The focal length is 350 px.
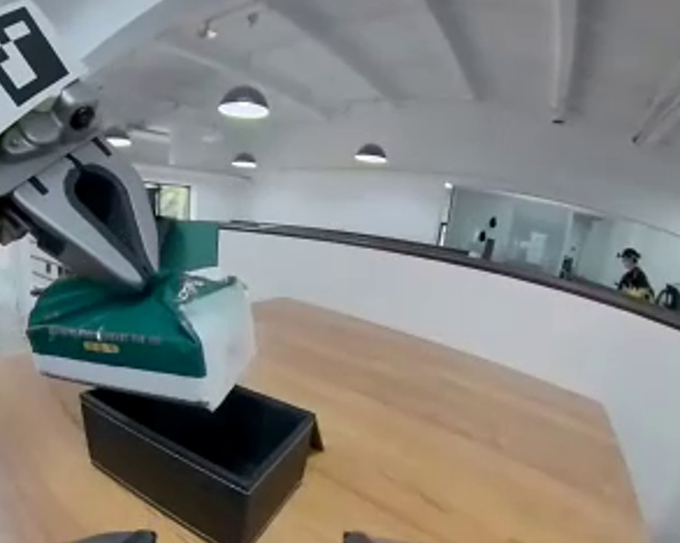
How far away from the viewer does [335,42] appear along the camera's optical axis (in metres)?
4.666

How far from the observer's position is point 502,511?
35.4 centimetres

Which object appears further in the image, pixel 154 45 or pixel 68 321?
pixel 154 45

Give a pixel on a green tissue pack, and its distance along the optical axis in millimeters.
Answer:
(131,328), 184 millimeters

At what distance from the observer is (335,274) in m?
1.184

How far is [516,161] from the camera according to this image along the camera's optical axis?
5.555 metres

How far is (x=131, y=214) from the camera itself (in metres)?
0.221

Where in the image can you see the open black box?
[200,449]

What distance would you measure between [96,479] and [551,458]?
0.654 m

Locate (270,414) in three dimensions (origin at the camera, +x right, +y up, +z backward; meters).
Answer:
(-0.068, -0.144, -0.330)

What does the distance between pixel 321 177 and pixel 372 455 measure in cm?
675.6

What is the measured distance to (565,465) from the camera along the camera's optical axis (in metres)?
0.481

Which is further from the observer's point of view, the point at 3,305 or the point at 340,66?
the point at 340,66

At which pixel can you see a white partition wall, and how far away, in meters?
(532,323), 0.898 meters

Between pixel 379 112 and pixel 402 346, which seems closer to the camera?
pixel 402 346

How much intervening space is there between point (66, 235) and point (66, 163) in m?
0.053

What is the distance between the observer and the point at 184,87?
17.614ft

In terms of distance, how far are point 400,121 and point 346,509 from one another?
6680 millimetres

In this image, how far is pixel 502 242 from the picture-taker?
6.021 metres

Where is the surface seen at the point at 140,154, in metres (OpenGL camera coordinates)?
(-3.295, 2.191, -5.501)
